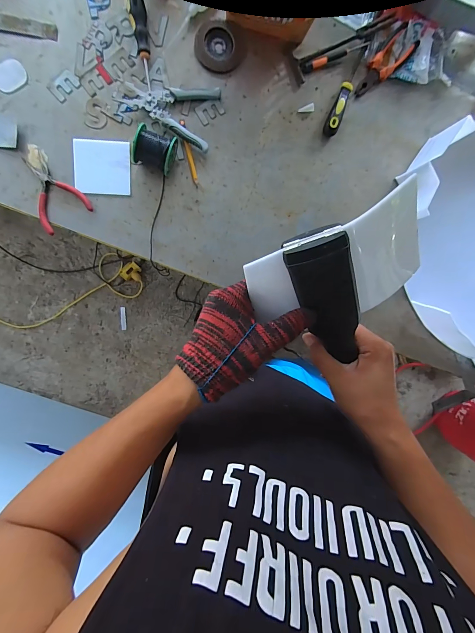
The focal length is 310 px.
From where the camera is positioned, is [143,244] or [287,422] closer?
[287,422]

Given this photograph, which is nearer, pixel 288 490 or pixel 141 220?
pixel 288 490

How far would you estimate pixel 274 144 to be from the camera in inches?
25.76

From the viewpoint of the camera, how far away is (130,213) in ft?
2.10

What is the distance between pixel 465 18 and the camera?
630 millimetres

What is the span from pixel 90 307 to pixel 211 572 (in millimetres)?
1337

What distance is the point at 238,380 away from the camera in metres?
0.29

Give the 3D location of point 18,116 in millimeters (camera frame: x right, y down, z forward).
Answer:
(-415, -379, 594)

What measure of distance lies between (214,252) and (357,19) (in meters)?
0.57

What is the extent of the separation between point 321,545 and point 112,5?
0.90 metres

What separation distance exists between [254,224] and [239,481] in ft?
1.73

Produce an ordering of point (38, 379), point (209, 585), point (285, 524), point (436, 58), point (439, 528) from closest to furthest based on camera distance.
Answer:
1. point (209, 585)
2. point (285, 524)
3. point (439, 528)
4. point (436, 58)
5. point (38, 379)

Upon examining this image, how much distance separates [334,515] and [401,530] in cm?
5.5

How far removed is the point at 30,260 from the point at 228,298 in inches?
53.68

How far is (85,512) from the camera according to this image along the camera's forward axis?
29.8cm

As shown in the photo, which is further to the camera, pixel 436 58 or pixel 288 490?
pixel 436 58

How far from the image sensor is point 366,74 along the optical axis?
2.154 feet

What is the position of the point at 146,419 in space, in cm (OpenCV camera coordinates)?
(-8.4, 9.5, 29.1)

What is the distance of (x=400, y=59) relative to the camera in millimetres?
655

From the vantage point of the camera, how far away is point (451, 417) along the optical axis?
145.0 cm

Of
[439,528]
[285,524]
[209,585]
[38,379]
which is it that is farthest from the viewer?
[38,379]

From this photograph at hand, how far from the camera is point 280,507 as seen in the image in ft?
0.83

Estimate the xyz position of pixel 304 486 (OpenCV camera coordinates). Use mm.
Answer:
(60, 152, 280)
